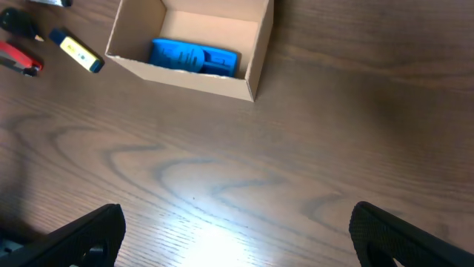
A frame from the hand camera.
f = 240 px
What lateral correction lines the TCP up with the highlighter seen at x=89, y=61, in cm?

left: 24.9 cm

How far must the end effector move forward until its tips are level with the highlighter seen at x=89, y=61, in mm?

roughly 346 mm

